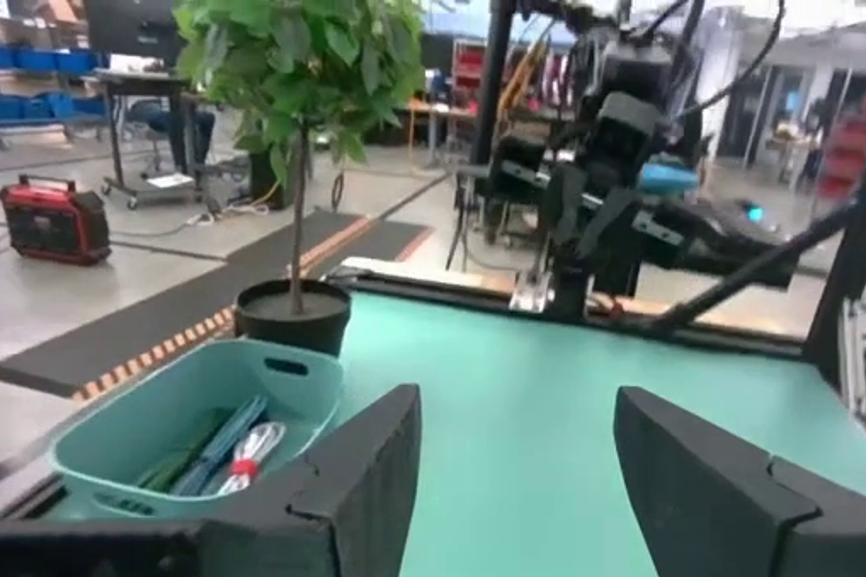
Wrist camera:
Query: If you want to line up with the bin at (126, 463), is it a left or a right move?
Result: left
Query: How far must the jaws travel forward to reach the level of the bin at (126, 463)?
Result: 0.270 m
